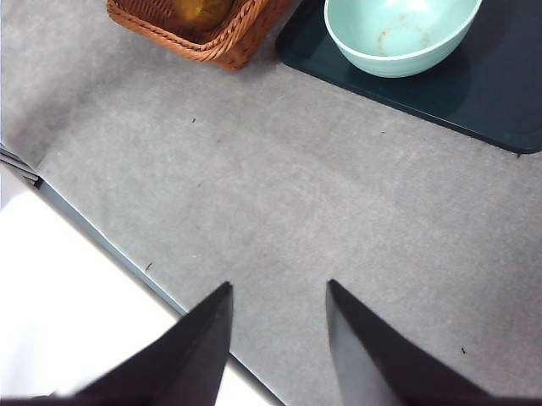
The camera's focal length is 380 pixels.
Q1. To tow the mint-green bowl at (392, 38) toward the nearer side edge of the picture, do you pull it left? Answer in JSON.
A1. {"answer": "no"}

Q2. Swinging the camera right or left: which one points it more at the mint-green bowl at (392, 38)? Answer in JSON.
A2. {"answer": "right"}

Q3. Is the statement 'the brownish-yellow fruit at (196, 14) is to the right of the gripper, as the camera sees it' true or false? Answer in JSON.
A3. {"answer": "false"}

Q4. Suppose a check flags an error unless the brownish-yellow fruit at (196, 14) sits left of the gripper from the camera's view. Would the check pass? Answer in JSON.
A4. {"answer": "yes"}

